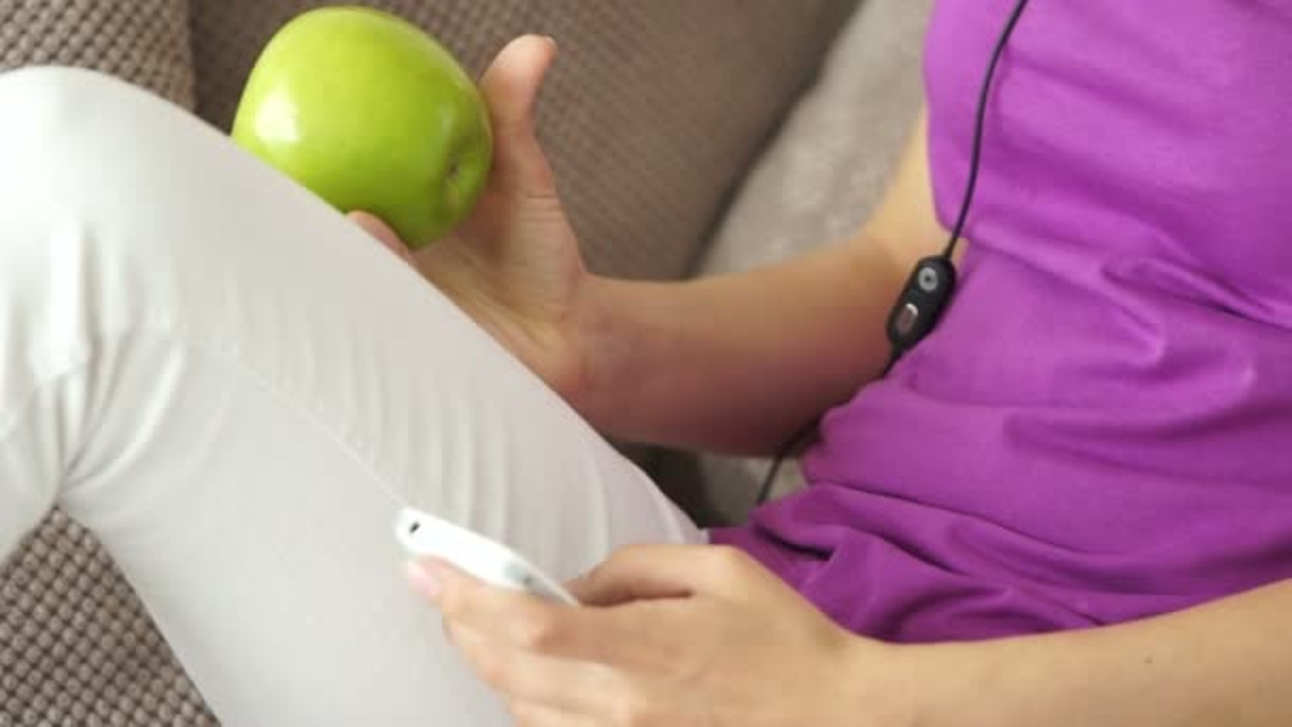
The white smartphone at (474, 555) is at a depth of 72.0 cm.
